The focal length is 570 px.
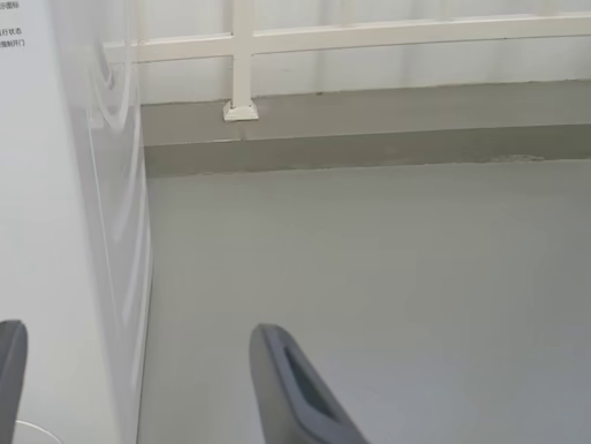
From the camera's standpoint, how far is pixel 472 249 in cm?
97.2

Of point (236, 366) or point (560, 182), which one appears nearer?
point (236, 366)

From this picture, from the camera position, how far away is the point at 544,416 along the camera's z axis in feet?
2.27

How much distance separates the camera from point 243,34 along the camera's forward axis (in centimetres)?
112.0

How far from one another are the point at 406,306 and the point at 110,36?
0.54 meters

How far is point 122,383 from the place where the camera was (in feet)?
1.57

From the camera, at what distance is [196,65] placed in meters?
1.20

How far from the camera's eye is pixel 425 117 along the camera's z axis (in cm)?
124.4

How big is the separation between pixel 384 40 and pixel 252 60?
0.848 feet

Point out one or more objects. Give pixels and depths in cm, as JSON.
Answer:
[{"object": "low kerb", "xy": [479, 138], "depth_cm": 121.8}, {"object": "white railing", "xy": [421, 32], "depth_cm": 119.3}]

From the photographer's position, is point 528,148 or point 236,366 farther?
point 528,148

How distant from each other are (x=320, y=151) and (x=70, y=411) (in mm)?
822

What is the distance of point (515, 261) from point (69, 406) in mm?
709

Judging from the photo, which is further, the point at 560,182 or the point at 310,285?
the point at 560,182

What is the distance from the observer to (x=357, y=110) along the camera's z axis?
4.185 feet

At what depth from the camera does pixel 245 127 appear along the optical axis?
1.18m

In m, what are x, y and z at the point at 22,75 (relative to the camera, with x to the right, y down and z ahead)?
(-0.150, -0.084, 0.299)

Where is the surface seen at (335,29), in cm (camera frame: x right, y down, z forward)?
(6.9, -36.3, 116.4)
